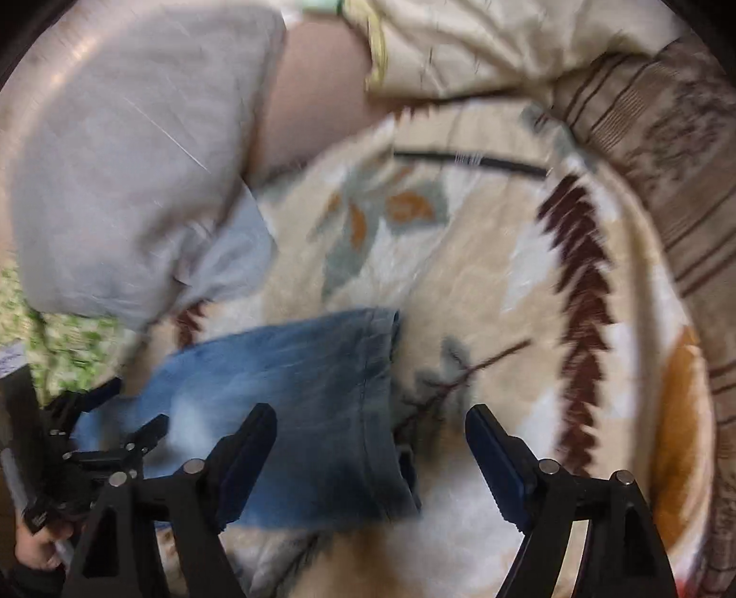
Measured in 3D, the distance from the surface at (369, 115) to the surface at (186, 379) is 31.2 centimeters.
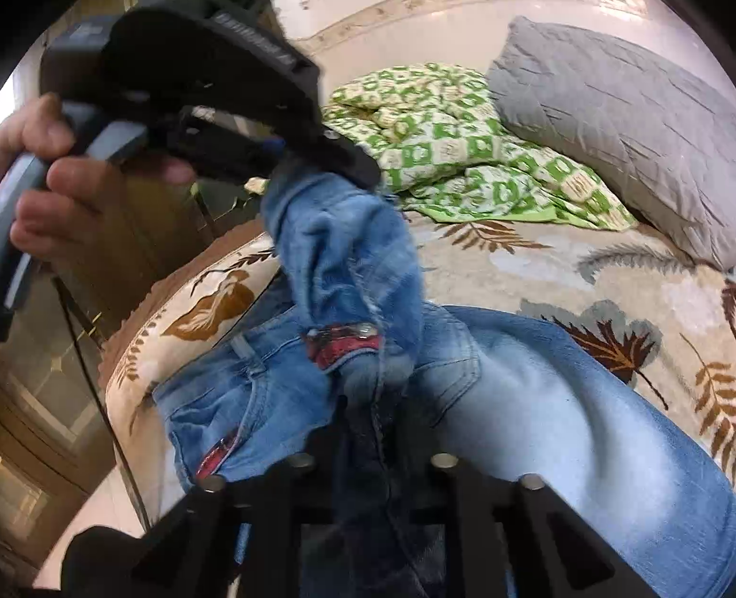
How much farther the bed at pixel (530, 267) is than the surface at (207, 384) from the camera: 7.8 centimeters.
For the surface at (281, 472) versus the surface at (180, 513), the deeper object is the surface at (281, 472).
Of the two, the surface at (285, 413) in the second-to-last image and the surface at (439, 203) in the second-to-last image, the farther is the surface at (439, 203) in the second-to-last image.
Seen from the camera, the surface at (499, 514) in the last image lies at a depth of 5.7 centimeters.
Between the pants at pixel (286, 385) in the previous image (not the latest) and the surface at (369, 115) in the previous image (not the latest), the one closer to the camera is the pants at pixel (286, 385) in the previous image (not the latest).
